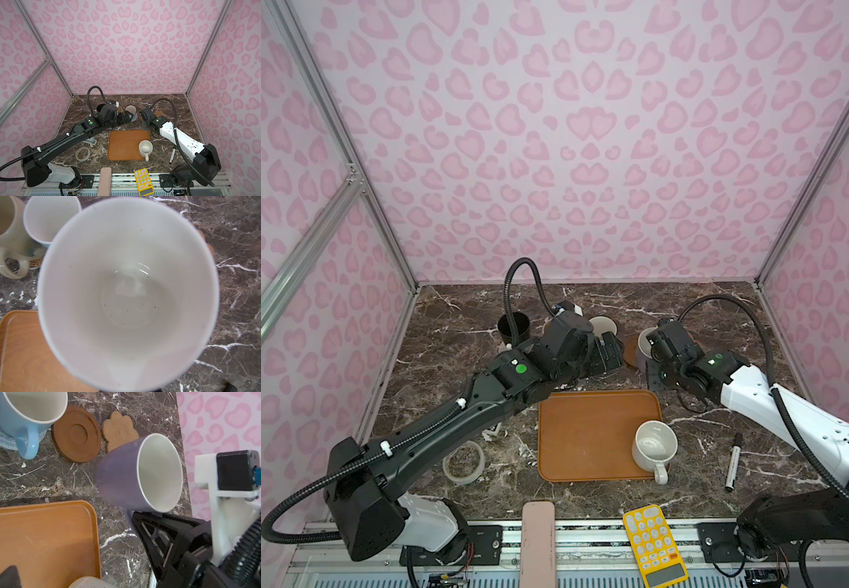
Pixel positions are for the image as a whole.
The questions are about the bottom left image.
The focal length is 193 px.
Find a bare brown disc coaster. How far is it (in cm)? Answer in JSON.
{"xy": [77, 433], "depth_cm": 39.1}
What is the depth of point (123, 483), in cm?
22.6
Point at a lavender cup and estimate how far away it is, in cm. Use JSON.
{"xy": [128, 477], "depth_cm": 21.8}
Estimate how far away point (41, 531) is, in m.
0.319
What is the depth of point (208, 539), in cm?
18.6
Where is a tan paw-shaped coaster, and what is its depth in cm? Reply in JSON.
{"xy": [120, 430], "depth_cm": 46.8}
